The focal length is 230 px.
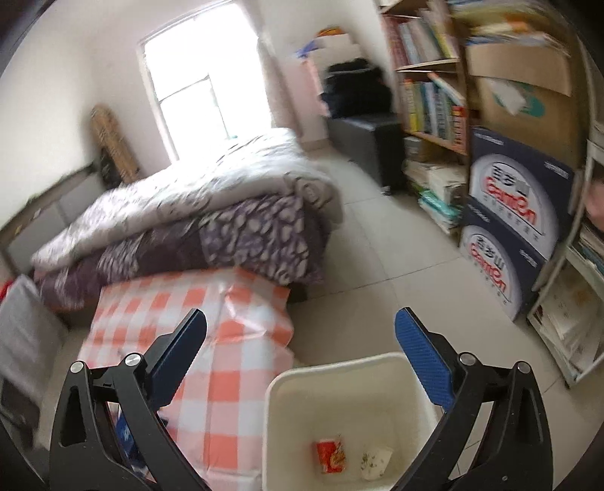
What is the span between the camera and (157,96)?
6.259ft

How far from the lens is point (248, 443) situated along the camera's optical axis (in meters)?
0.23

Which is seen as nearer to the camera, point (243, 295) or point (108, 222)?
point (243, 295)

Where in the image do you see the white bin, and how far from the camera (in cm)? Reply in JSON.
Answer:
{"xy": [271, 400], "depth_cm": 27.8}

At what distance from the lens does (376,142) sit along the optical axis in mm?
996

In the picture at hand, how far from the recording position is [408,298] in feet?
2.17

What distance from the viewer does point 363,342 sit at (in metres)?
0.59

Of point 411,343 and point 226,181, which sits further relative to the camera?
point 226,181

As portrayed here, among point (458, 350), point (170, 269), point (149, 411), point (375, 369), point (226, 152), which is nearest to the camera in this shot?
point (149, 411)

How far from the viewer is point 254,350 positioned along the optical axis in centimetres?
35.4

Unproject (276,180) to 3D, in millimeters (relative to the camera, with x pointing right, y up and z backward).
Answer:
(-69, 178, -603)

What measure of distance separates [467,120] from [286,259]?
2.224 ft

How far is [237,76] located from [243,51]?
0.32 m

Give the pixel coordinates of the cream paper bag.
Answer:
(375, 463)

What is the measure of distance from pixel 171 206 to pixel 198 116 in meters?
2.18

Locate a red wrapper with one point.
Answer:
[331, 457]

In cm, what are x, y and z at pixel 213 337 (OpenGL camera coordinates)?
(-16.6, -16.9, -39.0)

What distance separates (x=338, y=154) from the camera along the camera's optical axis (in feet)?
6.57

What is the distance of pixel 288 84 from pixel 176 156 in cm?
152.6

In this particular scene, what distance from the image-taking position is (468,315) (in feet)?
1.76
